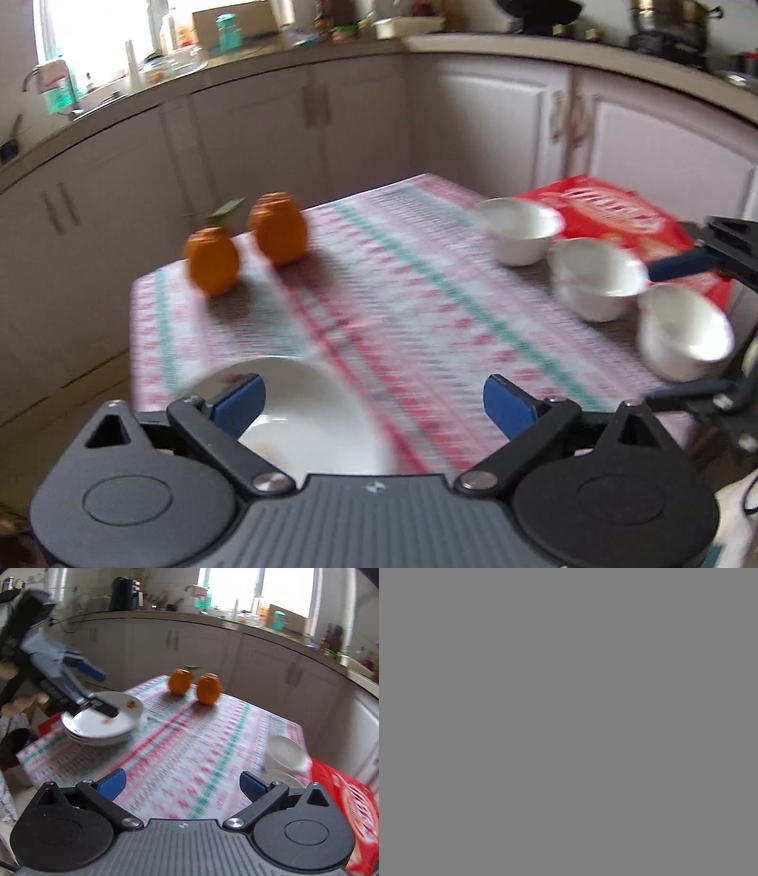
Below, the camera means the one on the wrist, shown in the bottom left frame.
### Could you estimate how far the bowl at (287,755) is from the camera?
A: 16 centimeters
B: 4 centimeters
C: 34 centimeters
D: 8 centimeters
C

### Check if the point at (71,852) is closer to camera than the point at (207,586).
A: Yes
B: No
A

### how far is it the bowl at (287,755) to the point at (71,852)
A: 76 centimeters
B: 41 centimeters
B

